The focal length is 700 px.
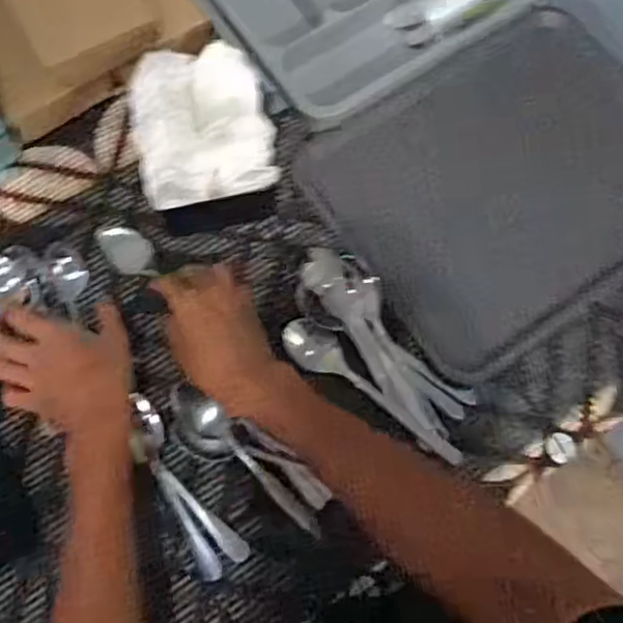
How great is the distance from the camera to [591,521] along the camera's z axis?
4.842ft

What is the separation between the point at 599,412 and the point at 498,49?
0.370 metres

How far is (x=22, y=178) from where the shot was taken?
26.72 inches

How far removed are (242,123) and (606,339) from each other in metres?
0.387

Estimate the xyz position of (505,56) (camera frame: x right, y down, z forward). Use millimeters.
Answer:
(200, -264, 710)

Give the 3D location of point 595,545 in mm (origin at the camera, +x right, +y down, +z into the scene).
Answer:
(575, 471, 1483)

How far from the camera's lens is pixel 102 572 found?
0.475 metres

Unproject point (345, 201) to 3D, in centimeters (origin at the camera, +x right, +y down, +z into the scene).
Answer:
(3.3, -10.8, 68.4)

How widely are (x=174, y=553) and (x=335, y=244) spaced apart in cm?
30.6

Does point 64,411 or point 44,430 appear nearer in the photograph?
point 64,411

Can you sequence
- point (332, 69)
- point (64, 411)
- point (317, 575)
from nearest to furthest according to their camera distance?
1. point (64, 411)
2. point (317, 575)
3. point (332, 69)

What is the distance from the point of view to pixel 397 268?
2.294 feet

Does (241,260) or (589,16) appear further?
(589,16)

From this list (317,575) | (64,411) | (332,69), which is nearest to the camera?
(64,411)

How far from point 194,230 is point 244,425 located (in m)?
0.190

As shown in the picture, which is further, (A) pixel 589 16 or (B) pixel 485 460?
(A) pixel 589 16

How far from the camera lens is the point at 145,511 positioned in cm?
59.8

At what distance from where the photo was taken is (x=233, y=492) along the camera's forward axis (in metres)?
0.610

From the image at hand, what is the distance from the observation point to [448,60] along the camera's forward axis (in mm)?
695

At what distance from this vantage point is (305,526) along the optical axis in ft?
1.998

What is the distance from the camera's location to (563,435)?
2.087 feet

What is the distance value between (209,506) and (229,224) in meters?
0.257

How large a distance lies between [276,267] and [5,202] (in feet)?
0.891
